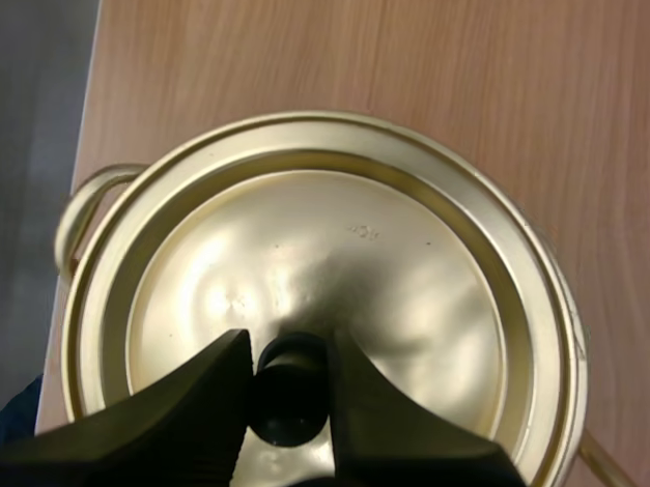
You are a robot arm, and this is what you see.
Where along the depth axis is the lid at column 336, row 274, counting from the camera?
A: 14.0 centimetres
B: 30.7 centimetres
A
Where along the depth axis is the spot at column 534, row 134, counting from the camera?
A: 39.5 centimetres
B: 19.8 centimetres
B
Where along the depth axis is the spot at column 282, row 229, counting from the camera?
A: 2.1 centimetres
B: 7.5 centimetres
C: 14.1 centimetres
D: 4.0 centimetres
C
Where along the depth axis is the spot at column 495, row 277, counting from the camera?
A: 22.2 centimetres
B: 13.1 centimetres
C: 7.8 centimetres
B
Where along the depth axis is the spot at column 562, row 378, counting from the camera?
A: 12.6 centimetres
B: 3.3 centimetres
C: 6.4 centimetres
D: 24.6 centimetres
A
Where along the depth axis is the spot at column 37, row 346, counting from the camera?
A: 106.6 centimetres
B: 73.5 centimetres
A
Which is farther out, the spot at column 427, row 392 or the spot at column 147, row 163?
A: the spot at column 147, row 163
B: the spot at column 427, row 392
A
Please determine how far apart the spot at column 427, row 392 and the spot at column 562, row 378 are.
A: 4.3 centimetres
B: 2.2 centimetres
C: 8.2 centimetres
A
